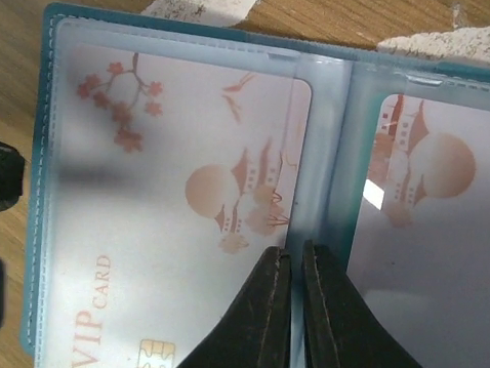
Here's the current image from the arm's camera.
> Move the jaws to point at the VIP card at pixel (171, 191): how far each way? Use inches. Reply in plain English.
Needs 1.2 in left and 0.7 in up to point at the VIP card at pixel (171, 191).
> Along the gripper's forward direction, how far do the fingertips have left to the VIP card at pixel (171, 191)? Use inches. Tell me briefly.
Roughly 0.3 in.
